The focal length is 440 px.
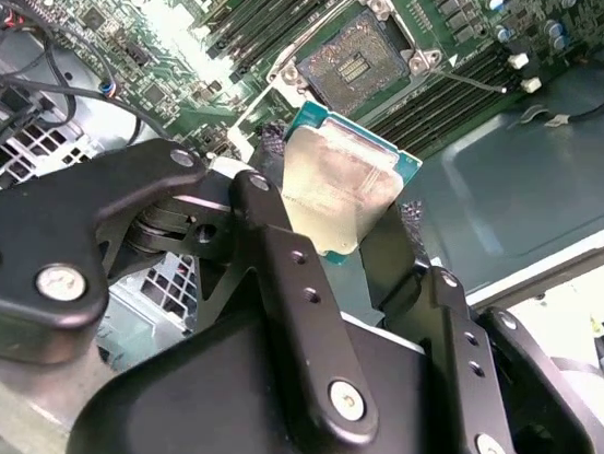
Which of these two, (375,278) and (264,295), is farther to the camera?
(375,278)

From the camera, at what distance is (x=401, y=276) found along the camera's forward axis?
13.0 centimetres

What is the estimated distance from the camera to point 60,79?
0.292 m

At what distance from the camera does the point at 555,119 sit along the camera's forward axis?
26.9cm

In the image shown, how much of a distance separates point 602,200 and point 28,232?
0.776 feet

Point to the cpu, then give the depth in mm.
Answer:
(341, 187), 146 mm

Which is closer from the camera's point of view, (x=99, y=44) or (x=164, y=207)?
(x=164, y=207)

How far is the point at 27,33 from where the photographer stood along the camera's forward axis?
28.9 centimetres

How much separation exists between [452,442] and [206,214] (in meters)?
0.068

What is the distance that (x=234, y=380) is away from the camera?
0.064 metres

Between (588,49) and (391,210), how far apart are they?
0.762 feet

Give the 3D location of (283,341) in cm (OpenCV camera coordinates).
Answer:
(-0.3, 1.8, 6.9)

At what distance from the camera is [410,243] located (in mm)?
134

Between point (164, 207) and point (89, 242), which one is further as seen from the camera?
point (164, 207)

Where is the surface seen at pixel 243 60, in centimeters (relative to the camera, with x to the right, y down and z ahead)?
(-3.9, -11.0, 28.6)

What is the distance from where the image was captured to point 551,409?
92 millimetres

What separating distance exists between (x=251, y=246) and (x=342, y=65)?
231 millimetres

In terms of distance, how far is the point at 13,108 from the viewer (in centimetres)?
25.2
